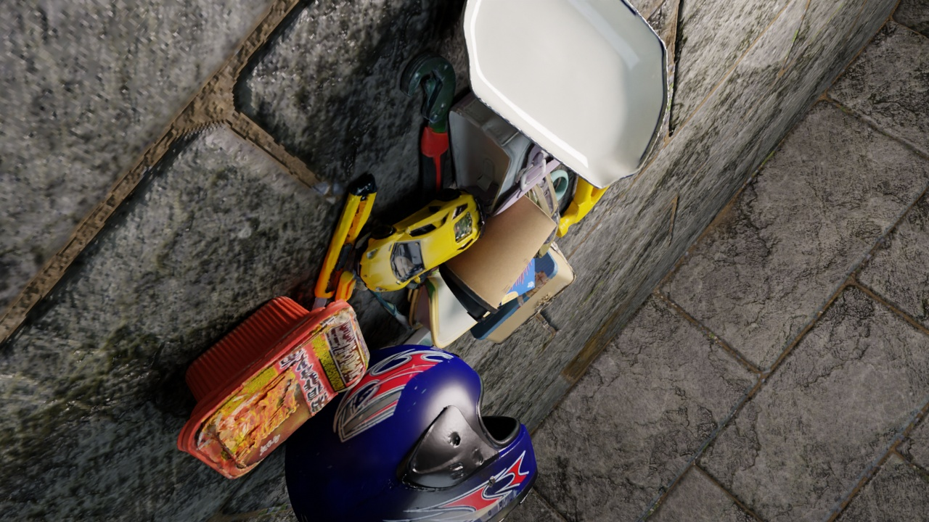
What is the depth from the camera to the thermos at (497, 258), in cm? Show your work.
Opposite edges: (456, 298), (544, 211)
True size across the view ≈ 14.2 cm
Size in pixels = √((544 - 456)² + (298 - 211)²) = 124 px
Focal length ≈ 670 px
Distance = focal length · true size / size in pixels = 670 · 14.2 / 124 = 76.7 cm
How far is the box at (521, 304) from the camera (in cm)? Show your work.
Opposite edges: (478, 339), (565, 259)
True size across the view ≈ 17.6 cm
Size in pixels = √((565 - 478)² + (339 - 259)²) = 118 px
Distance = focal length · true size / size in pixels = 670 · 17.6 / 118 = 99.9 cm
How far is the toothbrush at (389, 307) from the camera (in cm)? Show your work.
Opposite edges: (370, 290), (412, 328)
True size across the view ≈ 7.0 cm
Size in pixels = √((412 - 370)² + (328 - 290)²) = 57 px
Distance = focal length · true size / size in pixels = 670 · 7.0 / 57 = 82.3 cm
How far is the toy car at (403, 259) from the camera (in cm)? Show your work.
Opposite edges: (356, 279), (420, 250)
True size across the view ≈ 7.6 cm
Size in pixels = √((420 - 356)² + (279 - 250)²) = 70 px
Distance = focal length · true size / size in pixels = 670 · 7.6 / 70 = 72.7 cm
